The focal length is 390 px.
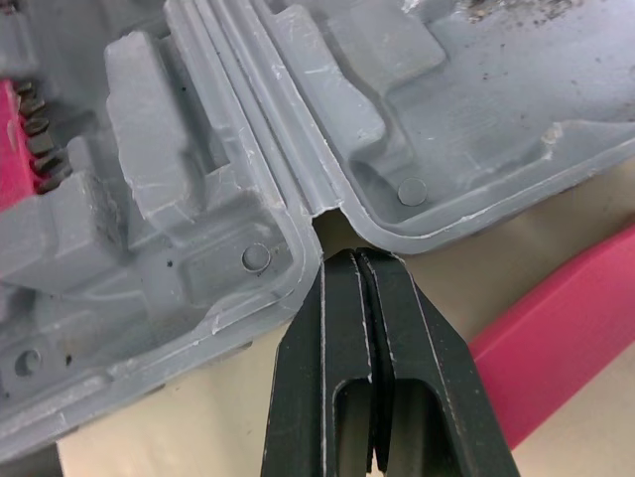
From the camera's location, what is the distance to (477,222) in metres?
0.086

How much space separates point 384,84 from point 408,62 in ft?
0.034

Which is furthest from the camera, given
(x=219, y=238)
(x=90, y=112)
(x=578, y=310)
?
(x=90, y=112)

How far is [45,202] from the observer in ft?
0.350

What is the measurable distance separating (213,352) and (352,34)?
9.6 centimetres

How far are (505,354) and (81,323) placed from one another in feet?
0.359

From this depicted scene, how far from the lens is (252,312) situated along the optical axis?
9.1 centimetres

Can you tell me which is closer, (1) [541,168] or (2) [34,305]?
(1) [541,168]

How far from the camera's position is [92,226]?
0.339 feet

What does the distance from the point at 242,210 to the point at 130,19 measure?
3.49 inches

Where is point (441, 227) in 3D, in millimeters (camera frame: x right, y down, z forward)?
(27, -3, 87)

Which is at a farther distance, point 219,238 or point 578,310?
point 219,238

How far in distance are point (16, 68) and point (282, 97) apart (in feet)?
0.320

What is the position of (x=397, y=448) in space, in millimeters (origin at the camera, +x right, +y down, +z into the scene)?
(12, 33, 61)

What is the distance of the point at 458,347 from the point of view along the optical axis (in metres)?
0.063

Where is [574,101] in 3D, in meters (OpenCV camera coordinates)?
(0.069, -0.037, 0.104)

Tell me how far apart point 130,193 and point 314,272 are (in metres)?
0.064

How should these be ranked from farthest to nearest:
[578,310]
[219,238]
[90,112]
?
[90,112] > [219,238] > [578,310]

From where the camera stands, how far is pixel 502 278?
9.9cm

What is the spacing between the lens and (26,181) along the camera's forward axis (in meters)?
0.110

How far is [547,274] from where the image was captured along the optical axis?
9.7 cm

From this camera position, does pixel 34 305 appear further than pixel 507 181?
Yes

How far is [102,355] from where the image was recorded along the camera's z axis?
104 mm
